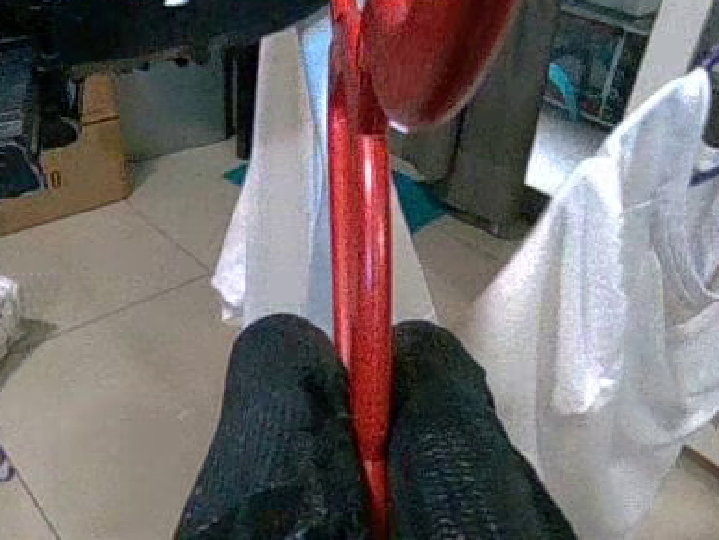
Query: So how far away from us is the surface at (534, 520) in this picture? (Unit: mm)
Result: Approximately 66 mm.
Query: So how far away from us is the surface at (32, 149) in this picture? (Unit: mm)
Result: Approximately 147 mm.
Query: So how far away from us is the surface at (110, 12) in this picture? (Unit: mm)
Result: Approximately 161 mm.
